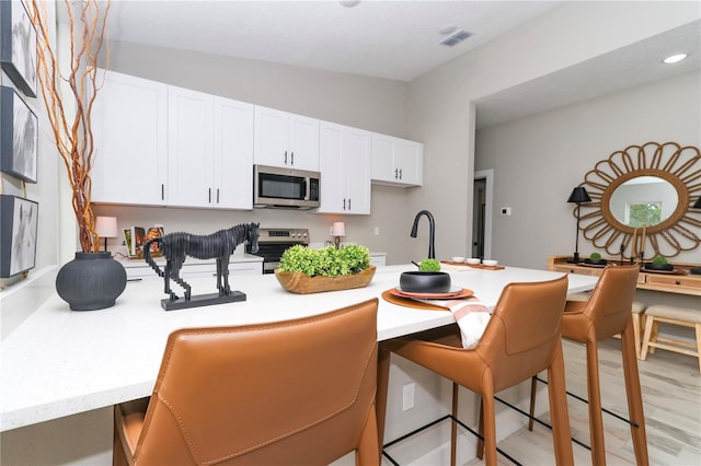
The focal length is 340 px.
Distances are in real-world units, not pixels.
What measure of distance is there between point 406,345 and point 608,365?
2.71 metres

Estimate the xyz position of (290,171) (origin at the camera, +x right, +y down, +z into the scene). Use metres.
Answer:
(-0.61, -0.64, 3.54)

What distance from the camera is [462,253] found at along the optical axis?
4102 millimetres

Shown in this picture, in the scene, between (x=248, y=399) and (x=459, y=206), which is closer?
(x=248, y=399)

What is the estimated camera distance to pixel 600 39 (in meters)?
2.93

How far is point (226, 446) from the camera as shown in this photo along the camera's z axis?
0.56 meters

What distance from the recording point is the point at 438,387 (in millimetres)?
1625

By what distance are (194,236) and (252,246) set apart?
20 centimetres

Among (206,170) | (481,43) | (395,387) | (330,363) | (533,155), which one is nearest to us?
(330,363)

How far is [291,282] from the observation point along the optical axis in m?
1.24

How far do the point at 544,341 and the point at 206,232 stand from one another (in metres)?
3.20

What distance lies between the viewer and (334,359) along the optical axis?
0.63 metres

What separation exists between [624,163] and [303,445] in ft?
14.6

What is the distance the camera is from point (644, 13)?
2.68 metres

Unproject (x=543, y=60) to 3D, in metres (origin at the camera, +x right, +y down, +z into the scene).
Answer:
(1.86, -1.66, 3.33)

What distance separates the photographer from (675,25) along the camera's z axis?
254cm

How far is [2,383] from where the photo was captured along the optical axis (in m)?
0.54

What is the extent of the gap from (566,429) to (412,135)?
167 inches

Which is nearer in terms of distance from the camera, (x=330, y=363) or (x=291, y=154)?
(x=330, y=363)

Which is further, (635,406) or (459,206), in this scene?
(459,206)

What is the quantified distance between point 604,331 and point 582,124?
352cm

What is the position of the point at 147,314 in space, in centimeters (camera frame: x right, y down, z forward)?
(-56, 23, 95)

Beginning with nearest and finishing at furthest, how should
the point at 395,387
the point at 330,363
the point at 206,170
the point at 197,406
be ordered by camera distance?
the point at 197,406, the point at 330,363, the point at 395,387, the point at 206,170
